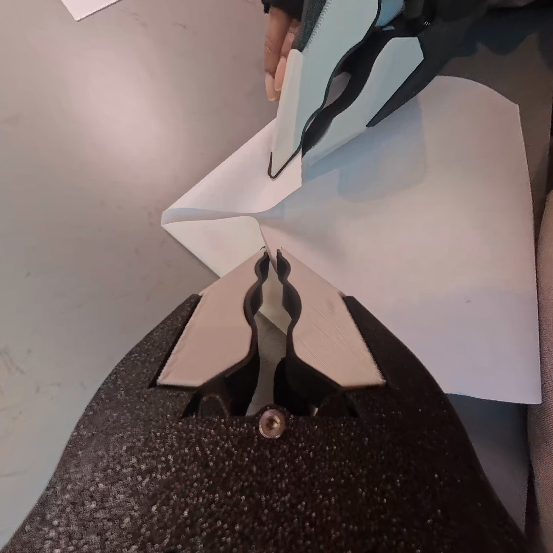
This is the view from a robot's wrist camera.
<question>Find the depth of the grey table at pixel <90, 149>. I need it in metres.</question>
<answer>0.172 m.</answer>
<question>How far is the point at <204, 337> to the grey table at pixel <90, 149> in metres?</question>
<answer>0.187 m.</answer>
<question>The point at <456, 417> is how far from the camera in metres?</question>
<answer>0.057 m.</answer>
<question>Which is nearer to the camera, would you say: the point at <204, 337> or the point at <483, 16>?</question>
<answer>The point at <204, 337>.</answer>
